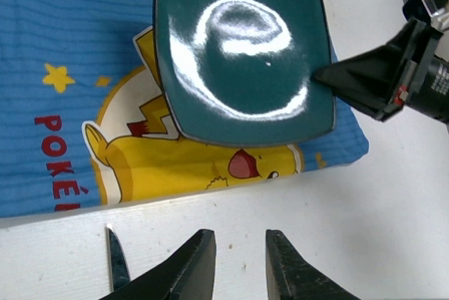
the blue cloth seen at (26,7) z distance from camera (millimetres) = 341
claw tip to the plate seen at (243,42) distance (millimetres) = 275
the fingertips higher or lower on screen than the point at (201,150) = lower
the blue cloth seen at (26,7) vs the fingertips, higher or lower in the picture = higher
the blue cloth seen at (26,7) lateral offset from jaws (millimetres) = left: 193
